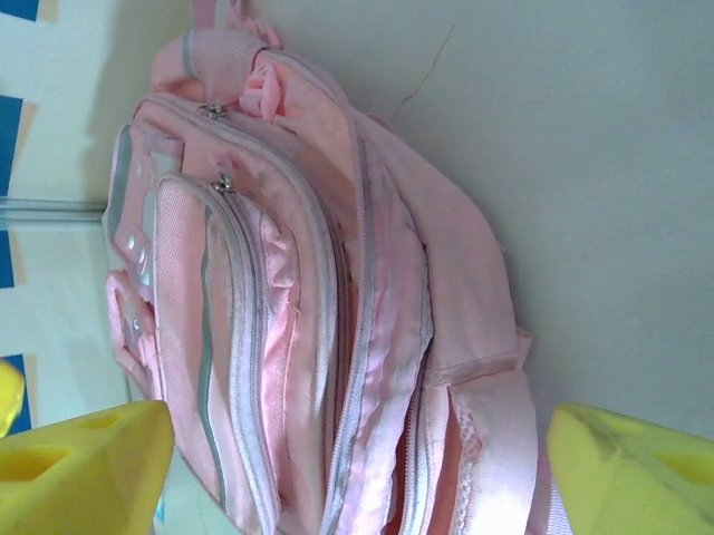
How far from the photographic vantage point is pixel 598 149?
187 millimetres

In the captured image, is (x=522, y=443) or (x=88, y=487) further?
(x=522, y=443)

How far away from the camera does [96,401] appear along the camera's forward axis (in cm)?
70.2

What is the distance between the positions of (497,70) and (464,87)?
0.02 meters

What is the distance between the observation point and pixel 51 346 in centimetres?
69.0

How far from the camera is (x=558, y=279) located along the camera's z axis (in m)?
0.20

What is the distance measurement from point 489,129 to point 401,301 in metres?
0.11

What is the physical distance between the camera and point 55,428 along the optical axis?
0.254 ft

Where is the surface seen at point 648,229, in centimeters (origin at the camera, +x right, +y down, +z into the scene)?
(11.9, -1.6, 17.5)

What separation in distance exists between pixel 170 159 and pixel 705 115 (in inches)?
11.11

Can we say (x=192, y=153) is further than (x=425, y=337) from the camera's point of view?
Yes

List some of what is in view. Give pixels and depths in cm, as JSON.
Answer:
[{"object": "pink straps", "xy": [263, 91], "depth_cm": 26.3}]

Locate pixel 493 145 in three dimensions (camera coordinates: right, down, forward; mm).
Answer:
(71, -62, 223)

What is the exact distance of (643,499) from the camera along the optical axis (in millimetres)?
65

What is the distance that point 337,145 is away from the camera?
0.21 metres

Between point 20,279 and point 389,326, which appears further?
point 20,279

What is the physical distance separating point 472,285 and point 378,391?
6.2cm

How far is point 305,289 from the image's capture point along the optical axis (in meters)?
0.19
